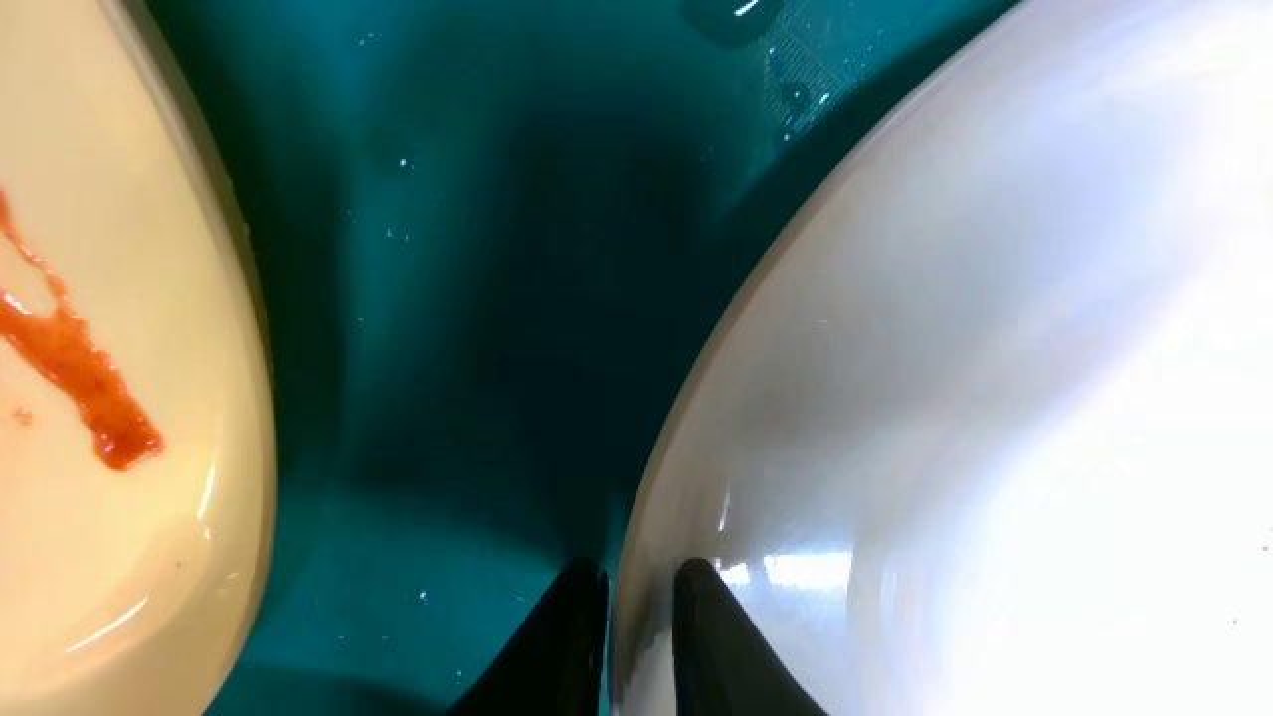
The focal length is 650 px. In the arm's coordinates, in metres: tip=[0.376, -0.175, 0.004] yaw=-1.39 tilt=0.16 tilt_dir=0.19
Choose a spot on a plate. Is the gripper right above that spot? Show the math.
Plate: at (134, 530)
Spot straight below the gripper: (633, 574)
Error right in the image ≈ -0.074 m
Error up in the image ≈ 0.007 m
Image right, in the arm's axes = (cos(yaw), sin(yaw)) = (cos(-1.39), sin(-1.39)) = (0.180, -0.984)
Image up, in the arm's axes = (-sin(yaw), cos(yaw)) = (0.984, 0.180)
Move = error right * image right + error up * image up = -0.074 * (0.180, -0.984) + 0.007 * (0.984, 0.180) = (-0.006, 0.074) m
Goal = tip + move = (0.376, -0.175) + (-0.006, 0.074) = (0.370, -0.101) m
Distance to move = sqrt((-0.006)^2 + 0.074^2) = 0.074 m
Lined up (within 0.02 m)? 0.074 >= 0.02, so no
